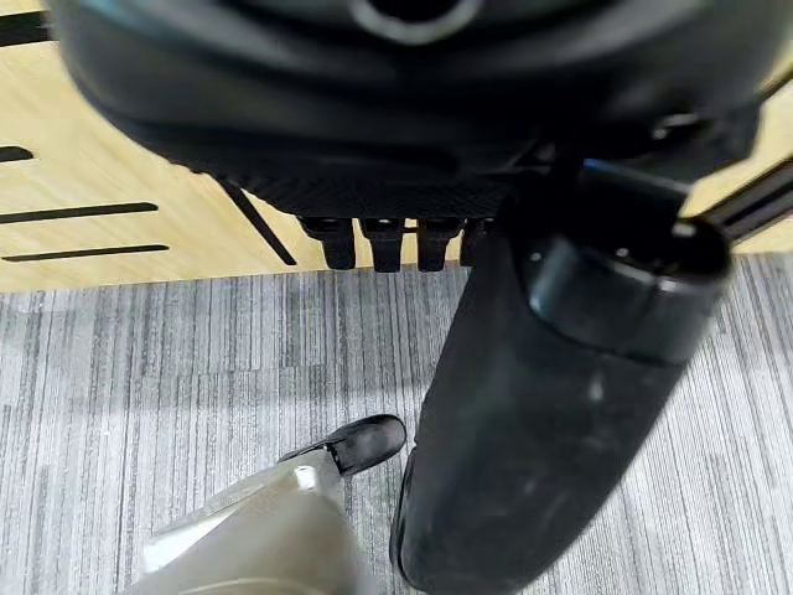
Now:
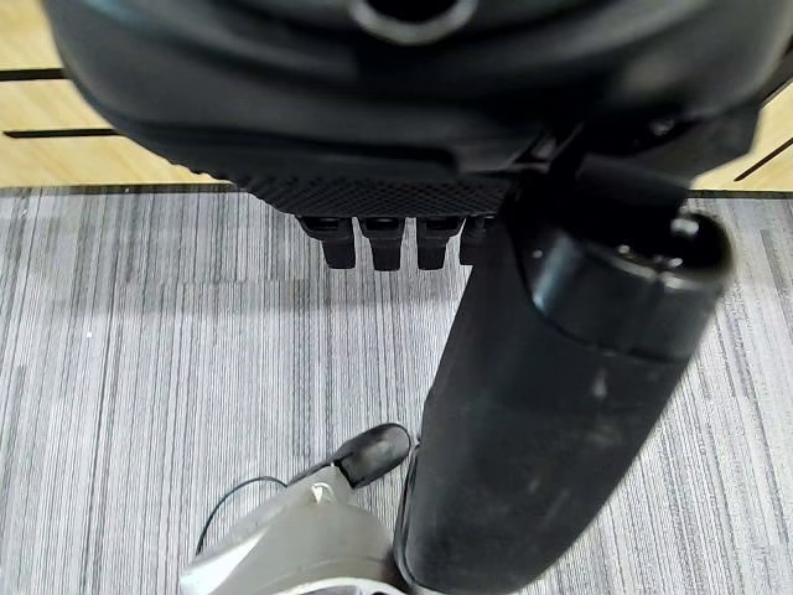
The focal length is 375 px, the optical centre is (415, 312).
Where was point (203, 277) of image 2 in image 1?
[218, 367]
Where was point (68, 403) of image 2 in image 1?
[90, 505]
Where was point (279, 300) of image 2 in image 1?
[295, 388]
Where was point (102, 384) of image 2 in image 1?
[121, 485]
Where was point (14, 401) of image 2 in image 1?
[38, 503]
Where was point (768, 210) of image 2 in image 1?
out of view
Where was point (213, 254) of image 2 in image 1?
[227, 342]
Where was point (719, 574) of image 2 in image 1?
out of view
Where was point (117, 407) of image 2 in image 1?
[136, 508]
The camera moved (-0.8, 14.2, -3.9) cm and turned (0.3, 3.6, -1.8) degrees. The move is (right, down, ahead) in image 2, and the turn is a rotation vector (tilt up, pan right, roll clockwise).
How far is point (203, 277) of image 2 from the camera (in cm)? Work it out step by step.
Match in image 1: (218, 367)
Lens distortion: small
With the camera's turn undone = (218, 367) rotated by (-0.3, -3.6, 1.8) degrees = (185, 364)
Parallax in y = 364 - 277 = 87 px
Pixels from centre = 364 - 312 = 52 px
Depth = (focal length · move down - pixels from centre · move ahead) / parallax = (375 · 14.2 - 52 · (-3.9)) / 87 = (5325 - (-202.8)) / 87 = 5527.8 / 87 = 63.5 cm
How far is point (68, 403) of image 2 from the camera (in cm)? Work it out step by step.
Match in image 1: (90, 505)
Lens distortion: small
With the camera's turn undone = (90, 505) rotated by (-0.3, -3.6, 1.8) degrees = (39, 508)
Parallax in y = 508 - 403 = 105 px
Pixels from centre = 508 - 312 = 196 px
Depth = (focal length · move down - pixels from centre · move ahead) / parallax = (375 · 14.2 - 196 · (-3.9)) / 105 = (5325 - (-764.4)) / 105 = 6089.4 / 105 = 58.0 cm
